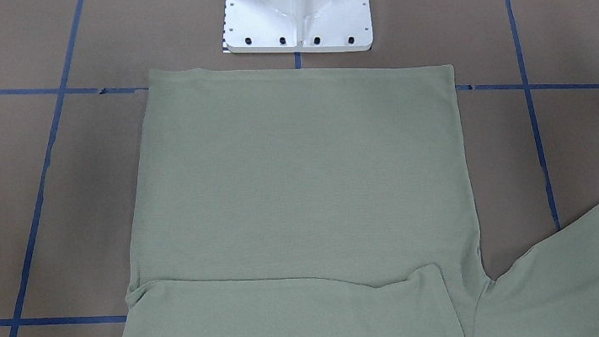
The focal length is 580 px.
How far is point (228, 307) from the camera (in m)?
0.832
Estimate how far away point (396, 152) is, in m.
0.955
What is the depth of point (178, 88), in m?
0.980
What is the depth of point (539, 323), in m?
0.842
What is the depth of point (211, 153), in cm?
93.7
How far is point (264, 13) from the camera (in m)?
1.048
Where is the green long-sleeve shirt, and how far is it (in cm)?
(317, 312), 83.3 cm
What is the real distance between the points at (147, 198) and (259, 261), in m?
0.201
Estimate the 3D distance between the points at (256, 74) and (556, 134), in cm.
52.3
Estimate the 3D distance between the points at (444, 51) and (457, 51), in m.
0.024
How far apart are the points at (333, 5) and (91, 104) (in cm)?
45.9
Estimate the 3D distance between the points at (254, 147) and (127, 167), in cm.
20.3
